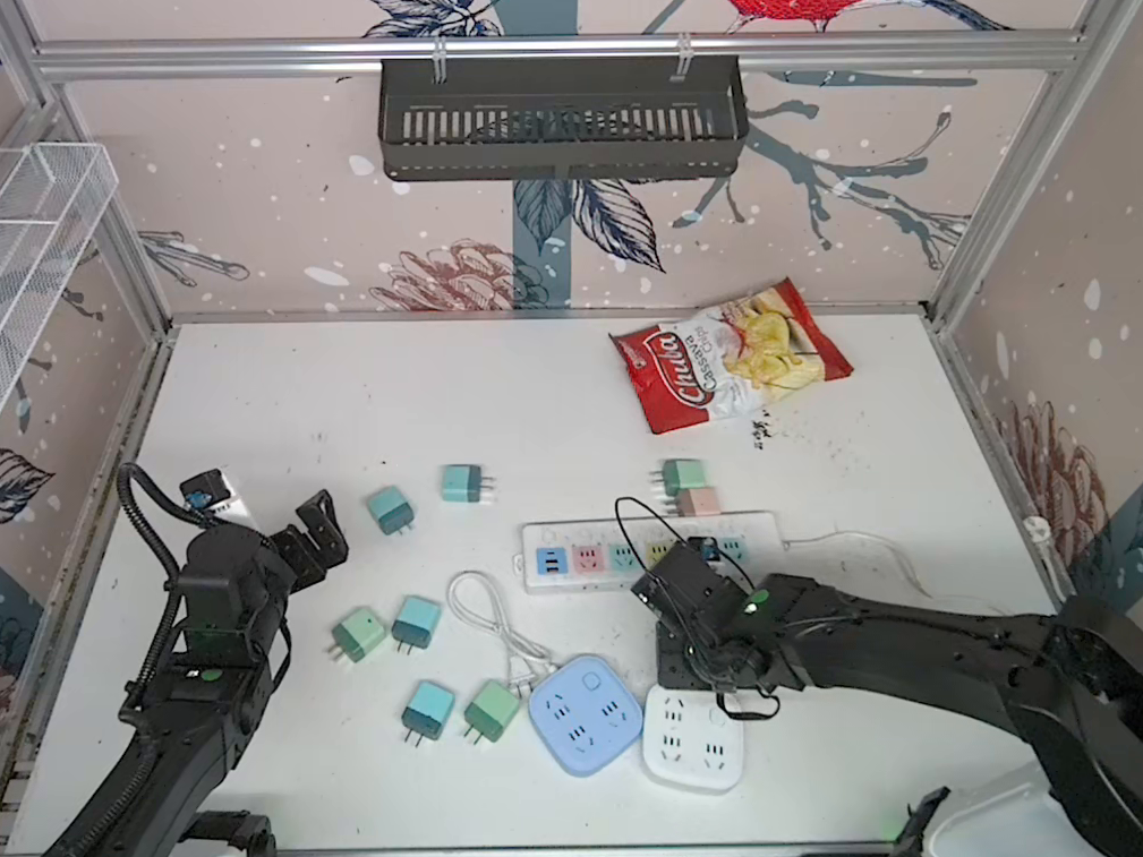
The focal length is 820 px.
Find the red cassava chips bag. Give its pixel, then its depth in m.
(713, 362), 1.122 m
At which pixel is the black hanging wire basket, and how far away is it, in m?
(442, 120), 0.956 m
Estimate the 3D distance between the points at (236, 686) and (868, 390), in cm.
90.7
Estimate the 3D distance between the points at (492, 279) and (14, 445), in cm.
65.8
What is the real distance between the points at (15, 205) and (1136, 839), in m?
1.07
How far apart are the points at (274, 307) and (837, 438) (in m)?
0.83
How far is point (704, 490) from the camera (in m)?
1.03
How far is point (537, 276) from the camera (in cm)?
123.6
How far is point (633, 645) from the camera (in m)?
0.91
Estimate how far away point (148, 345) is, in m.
1.27
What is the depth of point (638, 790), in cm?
81.6
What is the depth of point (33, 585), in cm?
98.0
